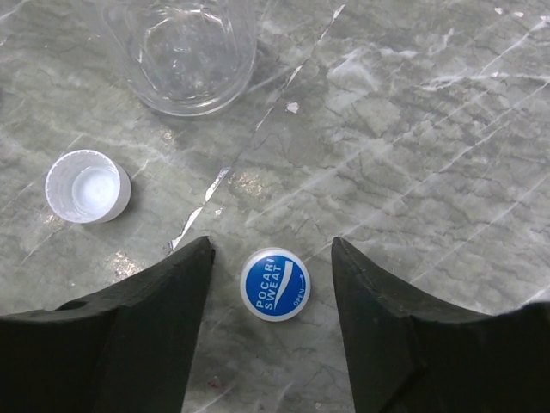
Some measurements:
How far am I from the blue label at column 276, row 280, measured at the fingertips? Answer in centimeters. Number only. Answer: 1.6
